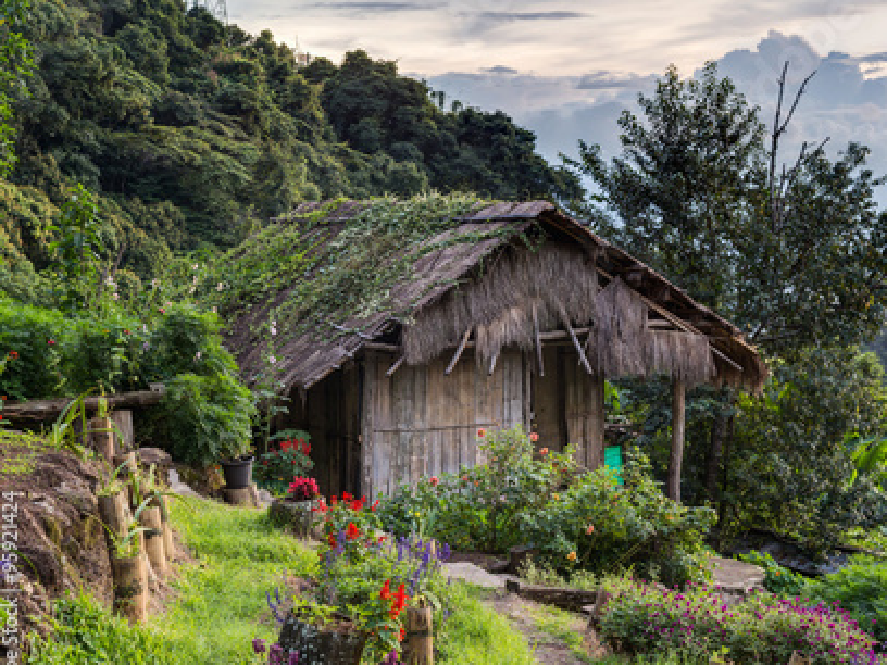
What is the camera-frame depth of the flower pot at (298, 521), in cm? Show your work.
Edges: (268, 517), (321, 517)
Physical span across the view ~ 36.8 cm
Apparent span = 321 - 268 = 53 px
Focal length ~ 890 px
Distance from the camera = focal length * physical span / apparent span = 890 * 36.8 / 53 = 618.0 cm
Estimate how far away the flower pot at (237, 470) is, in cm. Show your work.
Edges: (241, 456), (241, 489)
Physical span across the view ~ 28.6 cm
Apparent span = 489 - 456 = 33 px
Distance from the camera = focal length * physical span / apparent span = 890 * 28.6 / 33 = 771.3 cm
